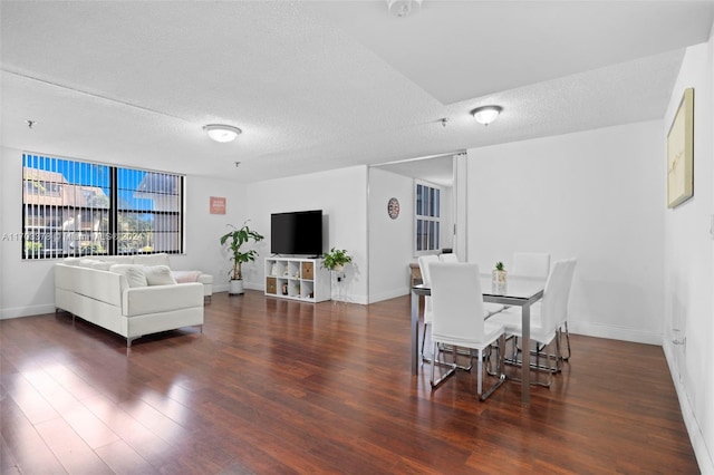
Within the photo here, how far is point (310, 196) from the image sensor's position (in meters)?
7.37

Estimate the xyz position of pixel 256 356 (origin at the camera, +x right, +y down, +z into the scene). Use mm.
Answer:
(-1008, 1186, 3670)

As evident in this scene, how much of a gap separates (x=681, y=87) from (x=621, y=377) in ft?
7.75

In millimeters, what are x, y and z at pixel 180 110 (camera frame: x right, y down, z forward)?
(-1793, -1284, 3727)

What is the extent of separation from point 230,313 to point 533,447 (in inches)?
184

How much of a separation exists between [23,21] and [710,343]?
4.09m

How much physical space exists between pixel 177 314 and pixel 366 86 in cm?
343

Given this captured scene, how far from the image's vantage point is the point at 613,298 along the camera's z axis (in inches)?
167

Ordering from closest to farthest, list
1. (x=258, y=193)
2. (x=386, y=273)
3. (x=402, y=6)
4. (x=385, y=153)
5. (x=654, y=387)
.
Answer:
1. (x=402, y=6)
2. (x=654, y=387)
3. (x=385, y=153)
4. (x=386, y=273)
5. (x=258, y=193)

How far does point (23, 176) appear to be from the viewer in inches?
219

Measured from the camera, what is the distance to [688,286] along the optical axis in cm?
242

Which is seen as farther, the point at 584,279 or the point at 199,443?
the point at 584,279

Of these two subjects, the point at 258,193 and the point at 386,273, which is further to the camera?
the point at 258,193

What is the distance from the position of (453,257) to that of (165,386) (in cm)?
308

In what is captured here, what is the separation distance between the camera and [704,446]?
1845 mm

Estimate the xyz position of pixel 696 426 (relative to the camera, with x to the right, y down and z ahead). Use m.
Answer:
(1.90, 1.06, 2.05)

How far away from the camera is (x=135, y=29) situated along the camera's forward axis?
7.46 ft

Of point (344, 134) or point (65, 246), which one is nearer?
point (344, 134)

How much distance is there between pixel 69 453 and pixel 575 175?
5.30 m

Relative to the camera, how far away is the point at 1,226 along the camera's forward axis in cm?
532

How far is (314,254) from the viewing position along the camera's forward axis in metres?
6.95

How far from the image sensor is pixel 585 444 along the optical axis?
6.97 feet

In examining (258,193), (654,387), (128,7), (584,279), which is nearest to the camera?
(128,7)
